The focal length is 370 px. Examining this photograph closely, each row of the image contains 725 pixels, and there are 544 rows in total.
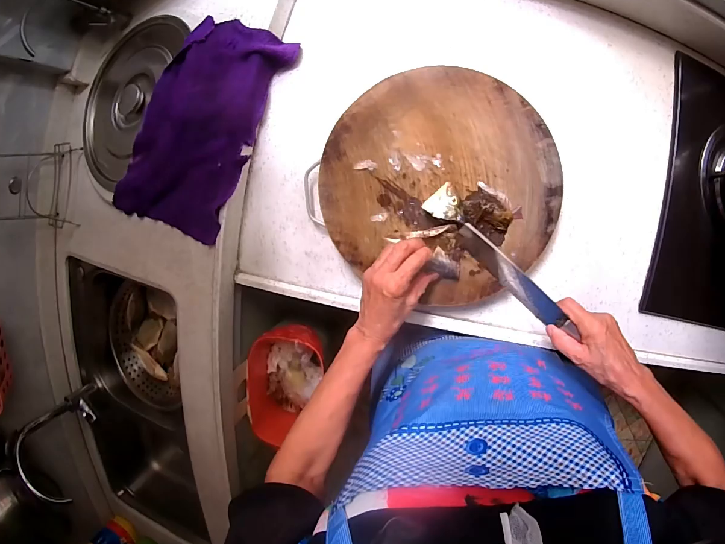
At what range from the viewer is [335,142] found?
0.482 m

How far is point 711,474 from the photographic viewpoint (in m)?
0.214

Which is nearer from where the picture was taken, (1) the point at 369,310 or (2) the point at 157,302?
(1) the point at 369,310

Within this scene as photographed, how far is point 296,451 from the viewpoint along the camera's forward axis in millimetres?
369

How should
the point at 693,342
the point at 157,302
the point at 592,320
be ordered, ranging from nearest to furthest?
the point at 592,320
the point at 693,342
the point at 157,302

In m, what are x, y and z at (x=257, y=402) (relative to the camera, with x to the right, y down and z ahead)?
(-0.232, 0.273, 0.739)

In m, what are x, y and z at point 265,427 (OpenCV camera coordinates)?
(-0.226, 0.338, 0.756)

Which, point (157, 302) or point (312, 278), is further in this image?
point (157, 302)

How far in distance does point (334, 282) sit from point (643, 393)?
0.437 m

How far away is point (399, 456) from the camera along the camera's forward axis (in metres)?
0.255

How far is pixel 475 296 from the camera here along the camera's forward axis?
47.4cm

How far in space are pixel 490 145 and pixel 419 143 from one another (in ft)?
0.304

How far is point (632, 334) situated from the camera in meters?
0.463

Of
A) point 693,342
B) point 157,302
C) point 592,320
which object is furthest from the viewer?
point 157,302

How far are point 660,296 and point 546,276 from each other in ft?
0.659

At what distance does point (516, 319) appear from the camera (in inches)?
19.92

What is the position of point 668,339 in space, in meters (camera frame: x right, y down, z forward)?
(0.489, 0.111, 0.441)

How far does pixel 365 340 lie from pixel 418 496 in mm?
231

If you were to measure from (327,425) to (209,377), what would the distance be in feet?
0.973

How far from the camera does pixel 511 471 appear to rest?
21.5cm

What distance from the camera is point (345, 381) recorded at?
42.2cm

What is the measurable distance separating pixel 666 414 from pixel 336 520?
34.2 centimetres

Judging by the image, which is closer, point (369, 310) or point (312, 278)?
point (369, 310)
